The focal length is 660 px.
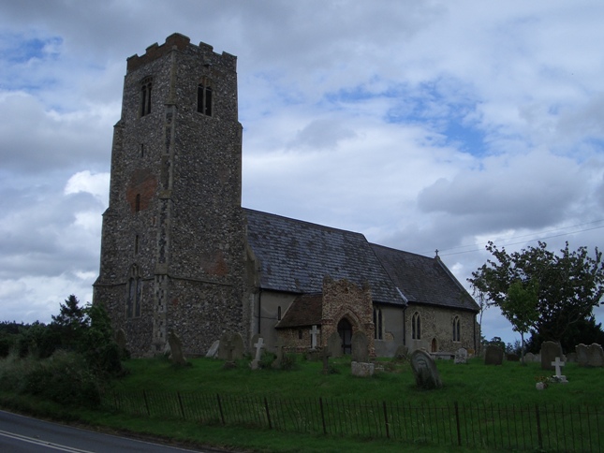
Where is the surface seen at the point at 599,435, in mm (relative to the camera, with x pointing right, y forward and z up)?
(6789, 15078, -4772)

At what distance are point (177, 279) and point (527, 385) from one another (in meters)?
19.7

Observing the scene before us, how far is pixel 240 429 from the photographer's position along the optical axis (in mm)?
18719

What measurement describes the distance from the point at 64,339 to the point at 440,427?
69.8 ft

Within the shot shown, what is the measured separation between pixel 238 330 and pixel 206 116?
1241 centimetres

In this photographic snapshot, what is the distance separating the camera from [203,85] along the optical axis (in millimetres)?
38625

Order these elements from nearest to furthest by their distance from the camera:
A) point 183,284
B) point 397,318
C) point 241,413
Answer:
point 241,413, point 183,284, point 397,318

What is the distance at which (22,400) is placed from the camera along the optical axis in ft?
83.6

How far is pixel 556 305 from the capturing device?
148 ft

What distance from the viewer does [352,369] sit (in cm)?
2362

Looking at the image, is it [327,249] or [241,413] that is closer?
[241,413]

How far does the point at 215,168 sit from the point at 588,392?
24.8m

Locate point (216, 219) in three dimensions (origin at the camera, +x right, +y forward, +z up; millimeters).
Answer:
(-4828, 37469, 398)

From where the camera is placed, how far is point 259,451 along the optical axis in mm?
16469

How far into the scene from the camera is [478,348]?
164 feet

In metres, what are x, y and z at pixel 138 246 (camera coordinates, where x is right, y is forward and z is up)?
(-8.92, 36.00, -1.10)

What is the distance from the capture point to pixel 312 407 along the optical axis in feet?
64.4

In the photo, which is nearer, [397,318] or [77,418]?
[77,418]

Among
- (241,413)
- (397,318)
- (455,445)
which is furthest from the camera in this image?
(397,318)

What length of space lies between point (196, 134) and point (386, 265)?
17202mm

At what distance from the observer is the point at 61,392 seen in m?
24.5

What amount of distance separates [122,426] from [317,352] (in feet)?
38.0

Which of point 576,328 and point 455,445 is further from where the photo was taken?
point 576,328
